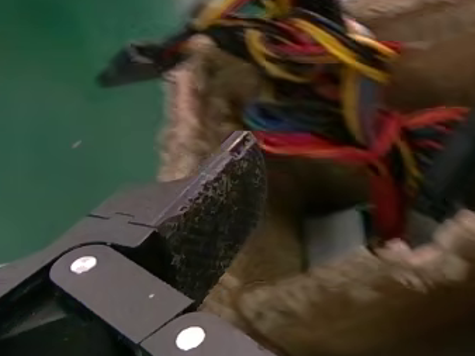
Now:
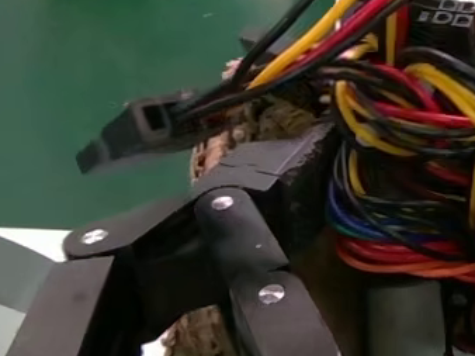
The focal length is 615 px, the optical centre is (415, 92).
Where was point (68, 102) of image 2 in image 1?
[13, 148]
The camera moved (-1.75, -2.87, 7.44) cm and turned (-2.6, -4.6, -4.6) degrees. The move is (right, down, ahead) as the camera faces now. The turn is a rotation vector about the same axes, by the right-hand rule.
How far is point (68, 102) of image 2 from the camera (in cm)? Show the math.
Match in image 1: (13, 148)
Lens distortion: too large to triangulate
Depth: about 142.2 cm
